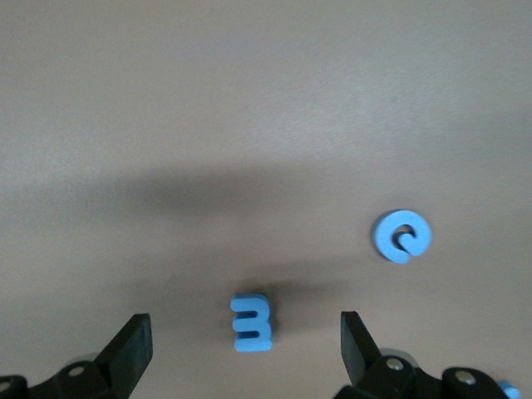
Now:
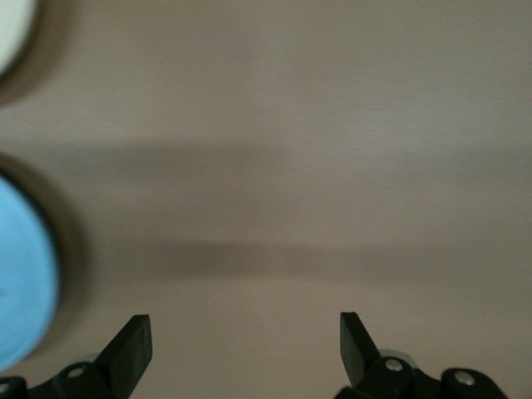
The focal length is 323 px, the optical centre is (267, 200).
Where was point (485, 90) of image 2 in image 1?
out of view
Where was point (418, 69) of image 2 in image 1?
out of view
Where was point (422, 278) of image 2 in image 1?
[145, 246]
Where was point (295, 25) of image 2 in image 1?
out of view
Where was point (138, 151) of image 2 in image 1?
out of view
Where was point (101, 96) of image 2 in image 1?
out of view
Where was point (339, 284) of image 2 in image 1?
[38, 269]
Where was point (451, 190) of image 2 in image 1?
[147, 116]
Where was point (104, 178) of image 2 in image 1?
out of view
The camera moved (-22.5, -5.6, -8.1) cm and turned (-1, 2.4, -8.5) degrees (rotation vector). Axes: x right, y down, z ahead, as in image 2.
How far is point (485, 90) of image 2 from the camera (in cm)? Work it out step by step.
Match in image 1: out of view, so can't triangulate
Depth by eye ~ 25.4 cm
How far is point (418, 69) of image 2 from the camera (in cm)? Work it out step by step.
Match in image 1: out of view, so can't triangulate
Depth by eye ~ 25.1 cm
